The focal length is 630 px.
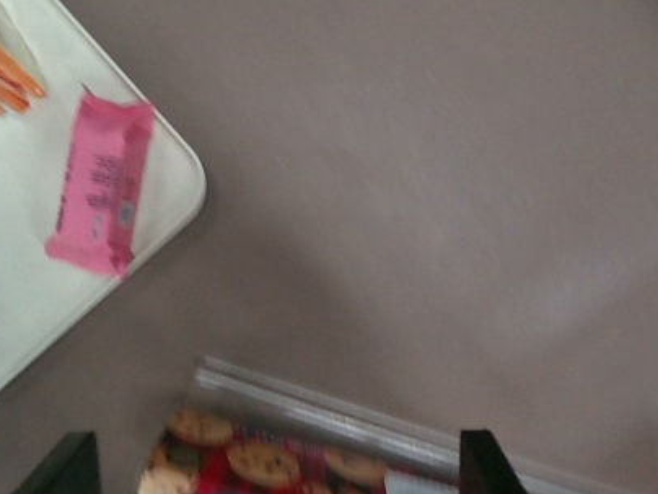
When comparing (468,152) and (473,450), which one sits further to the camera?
(468,152)

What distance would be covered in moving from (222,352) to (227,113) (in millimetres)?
174

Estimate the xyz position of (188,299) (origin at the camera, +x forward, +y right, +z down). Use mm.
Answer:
(459, -103, 38)

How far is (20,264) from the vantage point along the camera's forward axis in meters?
0.452

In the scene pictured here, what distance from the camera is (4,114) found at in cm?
44.2

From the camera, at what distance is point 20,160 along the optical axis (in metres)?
0.445

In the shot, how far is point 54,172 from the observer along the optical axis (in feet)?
1.464

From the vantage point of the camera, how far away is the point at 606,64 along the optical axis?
448 mm

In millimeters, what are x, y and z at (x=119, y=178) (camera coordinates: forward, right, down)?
(416, -140, -46)

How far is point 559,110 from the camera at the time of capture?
450 millimetres

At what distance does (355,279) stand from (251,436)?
13.1 centimetres

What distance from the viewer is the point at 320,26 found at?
17.39 inches

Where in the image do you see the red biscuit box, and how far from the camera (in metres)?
[302, 493], 0.377 metres

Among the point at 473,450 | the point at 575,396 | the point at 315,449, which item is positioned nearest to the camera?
the point at 473,450

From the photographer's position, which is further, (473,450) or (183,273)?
(183,273)

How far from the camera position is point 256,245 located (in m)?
0.456

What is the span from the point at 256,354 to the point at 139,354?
8.6 centimetres

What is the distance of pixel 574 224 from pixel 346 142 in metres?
0.177
